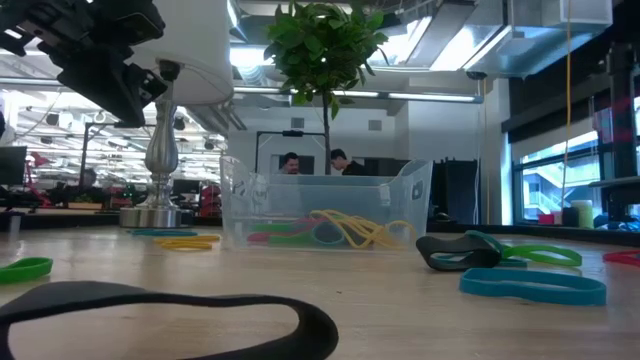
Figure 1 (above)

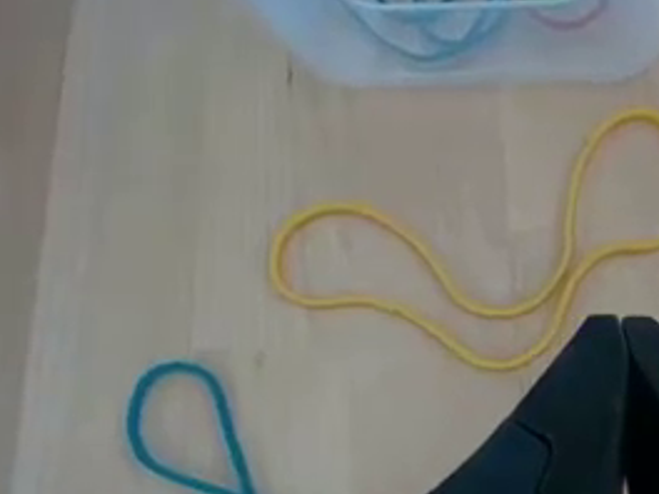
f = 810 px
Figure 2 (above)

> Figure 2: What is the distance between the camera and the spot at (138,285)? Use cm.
25.9 centimeters
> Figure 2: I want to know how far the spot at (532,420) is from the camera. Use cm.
7.2 centimeters
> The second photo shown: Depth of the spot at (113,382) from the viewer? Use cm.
25.2 centimeters
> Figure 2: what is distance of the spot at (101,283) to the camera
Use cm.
26.2 centimeters
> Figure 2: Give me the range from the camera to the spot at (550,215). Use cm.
23.4 centimeters
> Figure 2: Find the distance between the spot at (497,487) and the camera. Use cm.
6.1 centimeters
